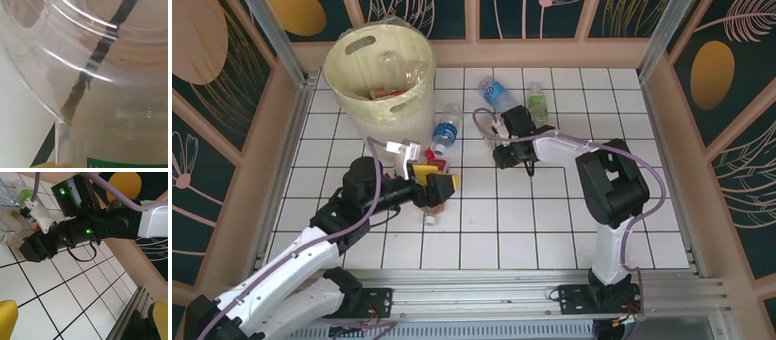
How much farther away does the point at <100, 94> sit than the point at <115, 144>?
37 mm.

What is the depth value of the point at <28, 164>?
116 mm.

Give the range difference of the point at <60, 14> relative to the point at <141, 152>.
45 mm.

From the camera's viewpoint, is the point at <127, 79> closer in than the point at <77, 164>? (Y/N)
N.

Estimate, in the real 3D scene, the distance from the point at <28, 164> to the point at <115, 144>.
57 mm.

